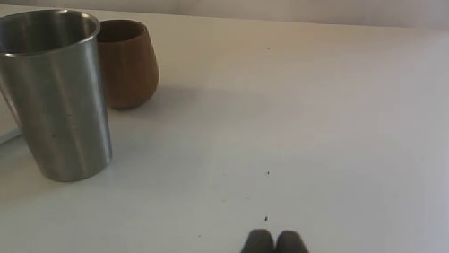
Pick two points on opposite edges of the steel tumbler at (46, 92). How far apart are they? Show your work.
True span ≈ 13.5 cm
Endpoints: (39, 11), (55, 180)
Span in the image = √((55 - 39)² + (180 - 11)²) = 170 px
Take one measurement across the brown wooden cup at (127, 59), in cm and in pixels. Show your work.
True span ≈ 9.2 cm
Endpoints: (122, 20), (135, 107)
Span in the image = √((135 - 122)² + (107 - 20)²) = 88 px
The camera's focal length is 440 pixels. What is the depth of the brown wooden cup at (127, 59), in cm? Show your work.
Depth = focal length · true span / span in the image = 440 · 9.2 / 88 = 46.0 cm
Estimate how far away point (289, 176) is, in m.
0.38
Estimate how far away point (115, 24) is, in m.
0.46
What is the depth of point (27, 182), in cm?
36.4
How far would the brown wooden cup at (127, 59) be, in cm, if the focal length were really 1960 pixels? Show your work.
Depth = focal length · true span / span in the image = 1960 · 9.2 / 88 = 204.9 cm
